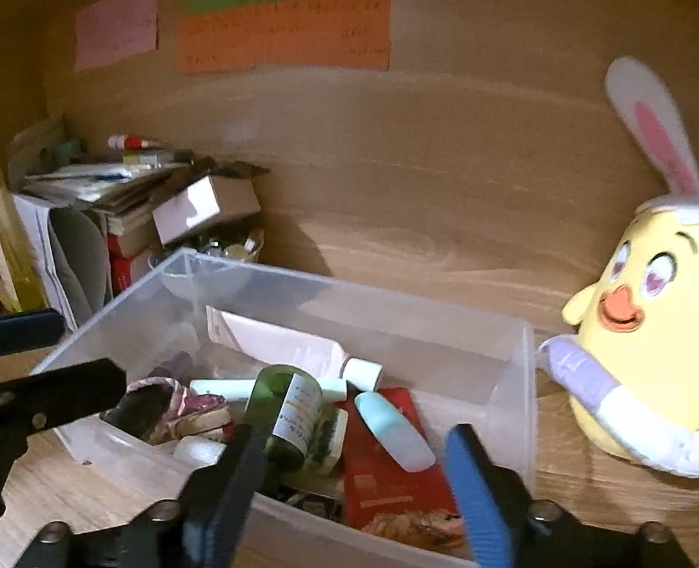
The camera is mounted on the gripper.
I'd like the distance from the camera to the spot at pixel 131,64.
The camera is 34.2 cm from the spot at pixel 131,64.
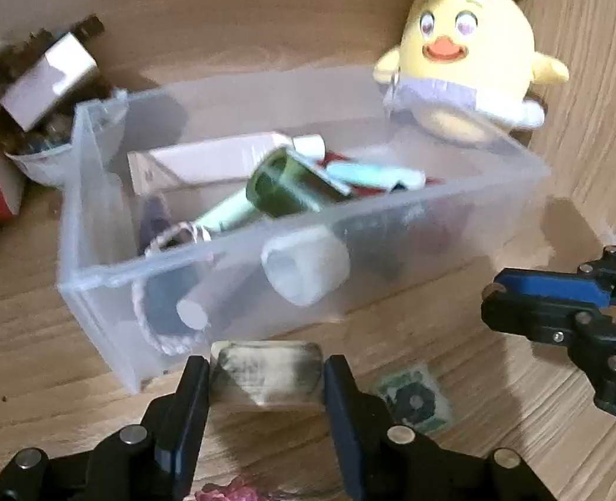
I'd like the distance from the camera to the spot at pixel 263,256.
The camera is 12.2 cm from the spot at pixel 263,256.
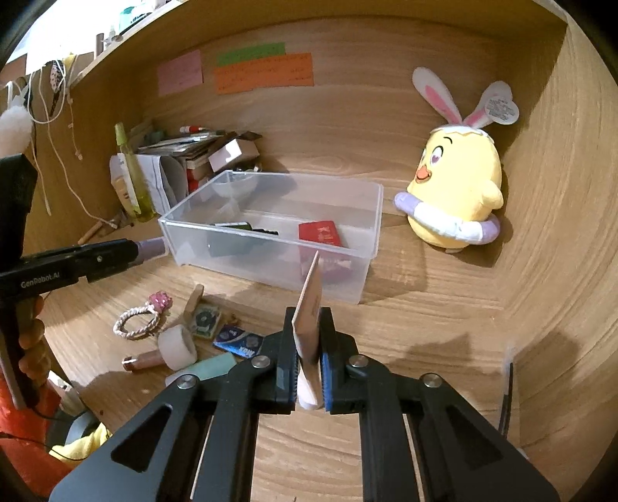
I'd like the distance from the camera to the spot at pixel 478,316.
The camera is 21.7 cm from the spot at pixel 478,316.
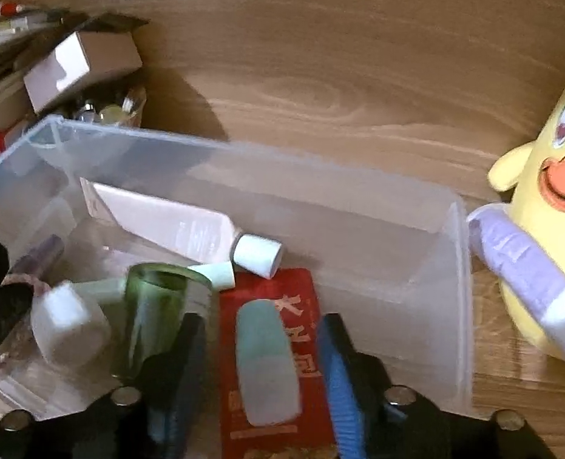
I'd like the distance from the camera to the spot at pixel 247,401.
The camera is 14.3 cm from the spot at pixel 247,401.
